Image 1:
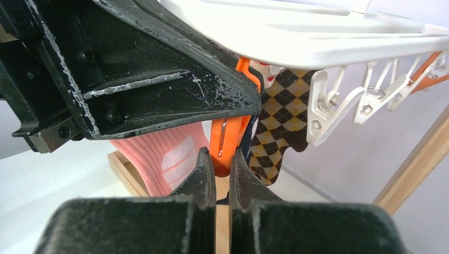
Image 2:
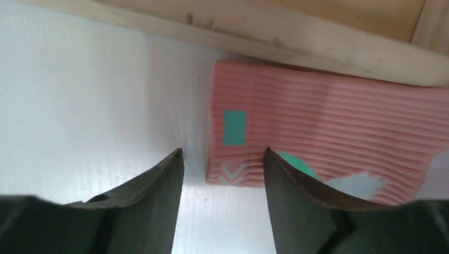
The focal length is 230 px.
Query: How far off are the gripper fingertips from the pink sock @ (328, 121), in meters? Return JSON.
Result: {"result_m": 0.066}
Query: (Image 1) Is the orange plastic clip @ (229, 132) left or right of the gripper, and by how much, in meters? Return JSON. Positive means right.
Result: {"right_m": 0.003}
